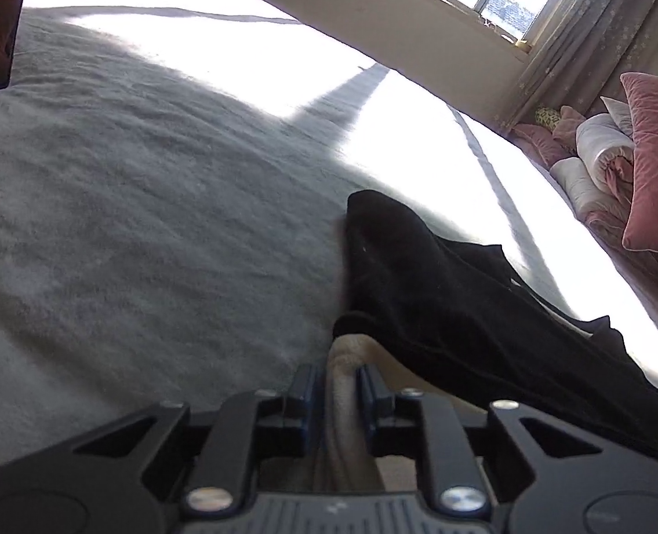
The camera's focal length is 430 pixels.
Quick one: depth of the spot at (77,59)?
0.28 m

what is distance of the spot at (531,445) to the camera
0.07 m

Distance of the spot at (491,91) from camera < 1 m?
no

